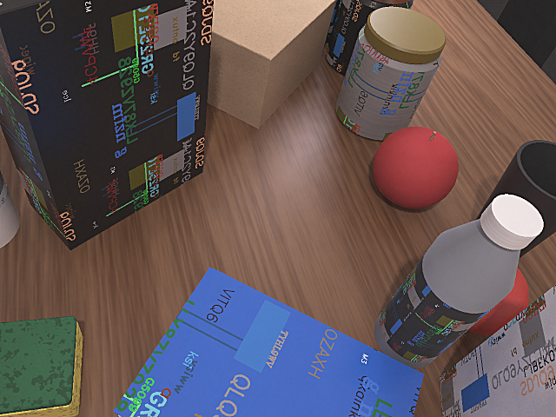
Q1. Please give distance of the jar seen at column 389, row 71 from the book seen at column 263, row 364. (Unit: mm) Roughly is fine.
A1. 301 mm

Q2. Check whether the distance from the camera to the book seen at column 263, row 364 exceeds 500 mm.
A2. no

Q3. What's the camera's distance to the bottle seen at column 457, row 282? (Unit: mm) Roughly is fine.
A3. 293 mm

Q4. Report the depth value at the point at column 156, row 15. (Unit: mm) Roughly is fine.
A4. 307 mm

Q5. I want to know how far the jar seen at column 389, row 71 is from the camera. (Unit: mm) Roughly is fine.
A5. 471 mm

Q6. What's the camera's distance to the point at column 224, row 49? (Unit: mm) Roughly is fine.
A6. 476 mm

